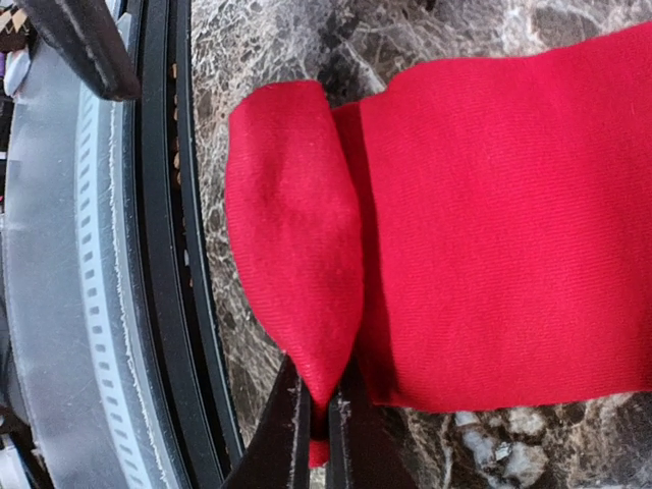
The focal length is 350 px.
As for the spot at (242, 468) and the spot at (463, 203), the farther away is the spot at (463, 203).
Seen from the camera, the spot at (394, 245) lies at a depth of 78mm.
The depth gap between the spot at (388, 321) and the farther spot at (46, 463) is 273mm.
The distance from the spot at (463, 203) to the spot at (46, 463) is 628mm.
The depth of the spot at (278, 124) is 78mm.
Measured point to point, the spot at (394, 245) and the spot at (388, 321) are 18mm apart.
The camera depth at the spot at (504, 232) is 64mm.
